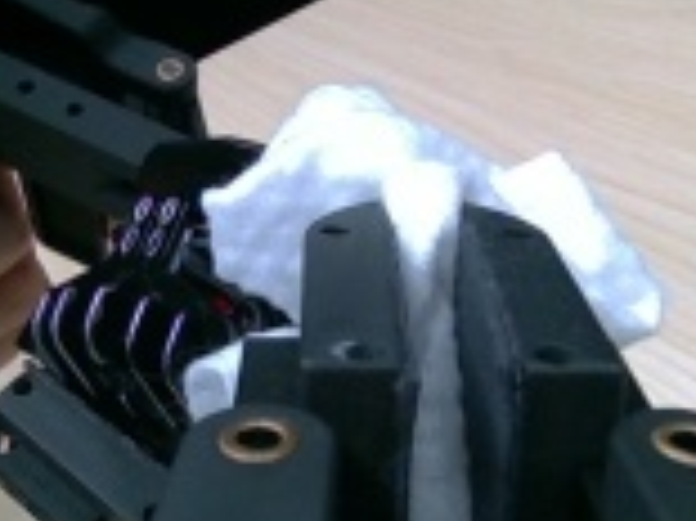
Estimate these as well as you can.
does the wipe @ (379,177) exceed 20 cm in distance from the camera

No.

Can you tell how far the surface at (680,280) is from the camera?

31.0 cm.

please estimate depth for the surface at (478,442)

8.4 cm.

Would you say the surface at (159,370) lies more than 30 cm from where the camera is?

No.

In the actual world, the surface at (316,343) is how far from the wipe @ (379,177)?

4.0 cm.

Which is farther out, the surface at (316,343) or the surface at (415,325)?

The surface at (415,325).

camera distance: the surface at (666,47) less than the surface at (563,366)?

No.

